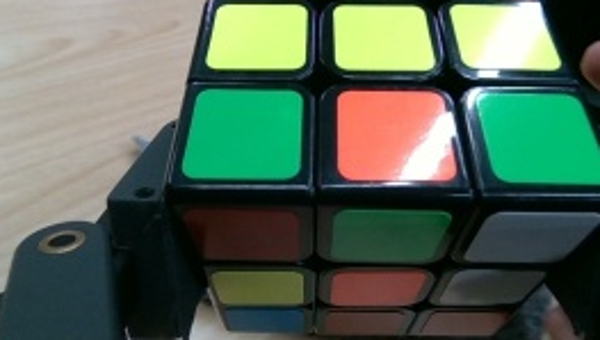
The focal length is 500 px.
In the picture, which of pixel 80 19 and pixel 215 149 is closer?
pixel 215 149

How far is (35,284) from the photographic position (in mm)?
63

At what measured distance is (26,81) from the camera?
0.866ft

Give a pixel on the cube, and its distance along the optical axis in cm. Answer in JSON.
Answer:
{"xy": [377, 128], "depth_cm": 6.6}

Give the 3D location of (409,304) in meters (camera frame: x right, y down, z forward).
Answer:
(0.019, 0.024, 0.088)

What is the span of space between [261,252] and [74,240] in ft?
0.09

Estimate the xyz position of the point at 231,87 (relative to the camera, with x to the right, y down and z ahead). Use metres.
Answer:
(-0.010, -0.012, 0.071)

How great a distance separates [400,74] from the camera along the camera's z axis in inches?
2.77

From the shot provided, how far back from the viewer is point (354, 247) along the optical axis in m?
0.07

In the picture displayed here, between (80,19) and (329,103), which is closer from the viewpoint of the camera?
(329,103)

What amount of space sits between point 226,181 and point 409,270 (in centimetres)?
3.2

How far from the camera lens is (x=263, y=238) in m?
0.07

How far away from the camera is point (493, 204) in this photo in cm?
6.2

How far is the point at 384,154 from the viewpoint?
2.53 inches

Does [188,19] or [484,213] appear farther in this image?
[188,19]

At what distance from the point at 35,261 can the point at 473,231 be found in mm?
59

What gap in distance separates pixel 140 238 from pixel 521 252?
0.179ft

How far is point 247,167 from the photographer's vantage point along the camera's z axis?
0.212ft
